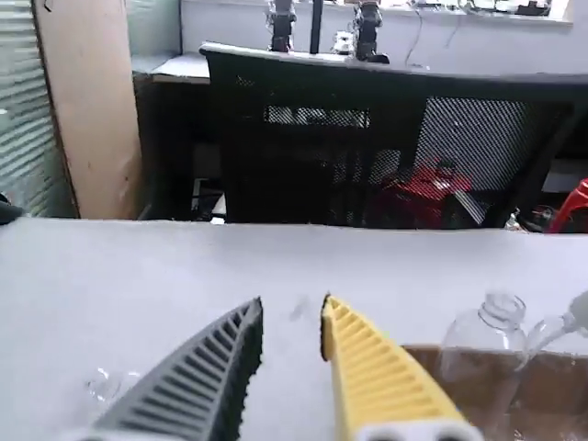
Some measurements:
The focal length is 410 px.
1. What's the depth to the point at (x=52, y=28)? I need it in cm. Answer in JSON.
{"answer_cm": 104.5}
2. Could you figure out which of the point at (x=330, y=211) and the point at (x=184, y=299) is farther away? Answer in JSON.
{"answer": "point at (x=330, y=211)"}
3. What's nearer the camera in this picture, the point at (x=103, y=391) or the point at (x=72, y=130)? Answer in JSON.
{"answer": "point at (x=103, y=391)"}
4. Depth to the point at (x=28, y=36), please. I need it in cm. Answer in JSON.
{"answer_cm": 97.9}
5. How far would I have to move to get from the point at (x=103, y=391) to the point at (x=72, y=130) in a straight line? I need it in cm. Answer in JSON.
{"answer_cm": 109.5}
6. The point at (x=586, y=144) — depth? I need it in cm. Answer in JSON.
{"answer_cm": 195.5}
